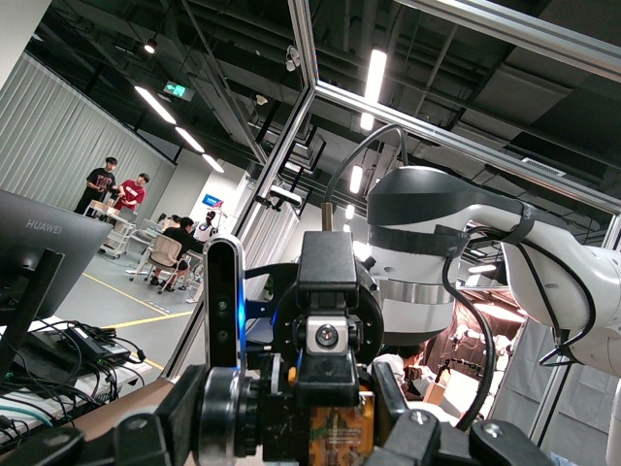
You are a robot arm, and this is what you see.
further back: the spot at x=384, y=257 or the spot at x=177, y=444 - The spot at x=384, y=257.
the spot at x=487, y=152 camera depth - 149.7 cm.
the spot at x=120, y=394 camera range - 110.0 cm.
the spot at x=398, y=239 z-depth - 40.2 cm.
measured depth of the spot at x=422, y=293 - 40.2 cm.
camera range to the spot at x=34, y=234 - 83.3 cm.
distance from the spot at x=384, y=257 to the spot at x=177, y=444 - 31.7 cm.
